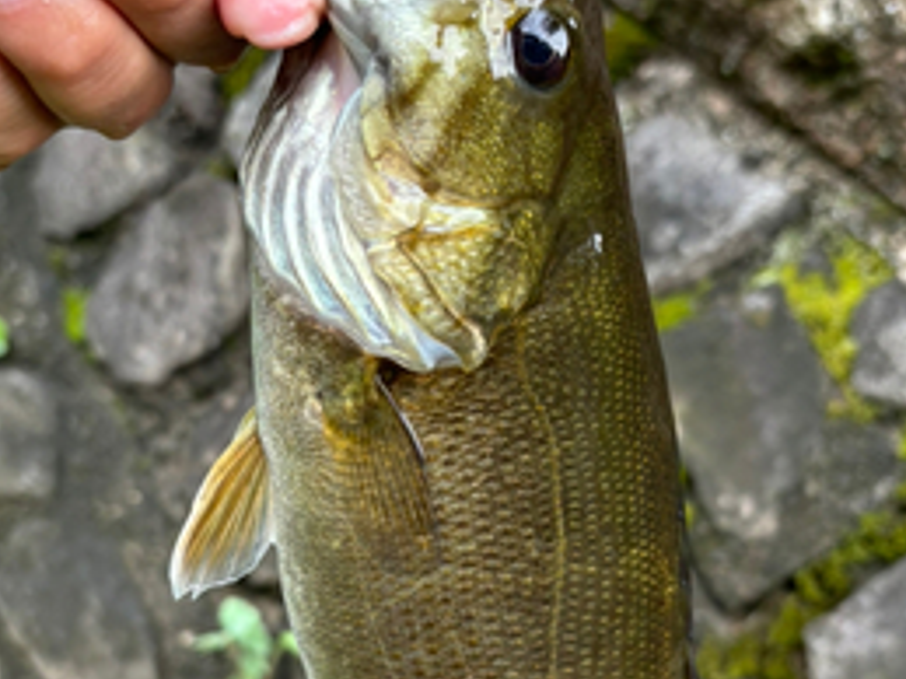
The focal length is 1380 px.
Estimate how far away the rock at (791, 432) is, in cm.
35.0
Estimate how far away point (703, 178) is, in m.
0.36
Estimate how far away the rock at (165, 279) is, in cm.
41.5
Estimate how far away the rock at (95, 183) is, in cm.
42.1
